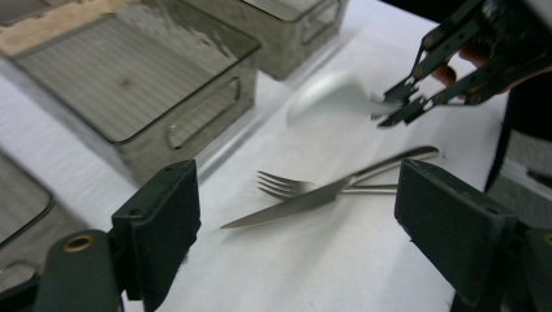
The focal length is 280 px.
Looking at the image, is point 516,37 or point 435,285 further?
point 435,285

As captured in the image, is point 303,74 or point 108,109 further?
point 303,74

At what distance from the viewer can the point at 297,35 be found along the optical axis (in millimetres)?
302

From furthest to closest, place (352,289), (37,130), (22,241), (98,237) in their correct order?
(37,130), (352,289), (22,241), (98,237)

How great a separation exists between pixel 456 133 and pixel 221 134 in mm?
262

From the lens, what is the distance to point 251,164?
27.0cm

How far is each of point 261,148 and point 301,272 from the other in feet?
0.40

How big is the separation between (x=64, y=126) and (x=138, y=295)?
0.27 m

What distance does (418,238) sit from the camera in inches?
3.49

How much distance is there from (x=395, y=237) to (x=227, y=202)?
0.486ft

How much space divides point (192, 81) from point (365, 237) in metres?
0.24

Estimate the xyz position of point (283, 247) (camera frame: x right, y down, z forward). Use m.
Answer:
(0.007, 0.075, 0.228)

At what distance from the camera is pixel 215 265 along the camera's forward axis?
0.706 feet

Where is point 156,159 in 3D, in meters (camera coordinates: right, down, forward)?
(-0.092, 0.003, 0.219)

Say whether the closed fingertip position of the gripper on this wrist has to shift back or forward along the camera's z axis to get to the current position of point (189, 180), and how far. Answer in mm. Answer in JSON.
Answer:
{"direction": "back", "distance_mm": 24}

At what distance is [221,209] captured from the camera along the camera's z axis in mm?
241

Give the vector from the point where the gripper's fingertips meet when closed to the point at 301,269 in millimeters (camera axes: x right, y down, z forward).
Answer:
(10, 83, 107)

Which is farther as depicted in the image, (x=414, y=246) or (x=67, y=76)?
(x=67, y=76)

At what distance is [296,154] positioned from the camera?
0.923 ft

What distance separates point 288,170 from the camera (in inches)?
10.61

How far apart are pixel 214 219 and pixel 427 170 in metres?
0.18

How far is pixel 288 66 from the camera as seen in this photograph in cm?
32.7

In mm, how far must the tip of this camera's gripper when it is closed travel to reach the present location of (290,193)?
143

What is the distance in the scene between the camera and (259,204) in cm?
24.7

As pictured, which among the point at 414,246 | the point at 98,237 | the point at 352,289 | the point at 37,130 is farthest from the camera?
the point at 37,130

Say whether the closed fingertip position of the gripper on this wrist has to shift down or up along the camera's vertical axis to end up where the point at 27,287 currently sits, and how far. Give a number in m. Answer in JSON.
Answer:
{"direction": "down", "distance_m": 0.020}

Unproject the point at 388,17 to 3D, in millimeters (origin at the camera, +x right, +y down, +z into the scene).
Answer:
(180, -219, 443)
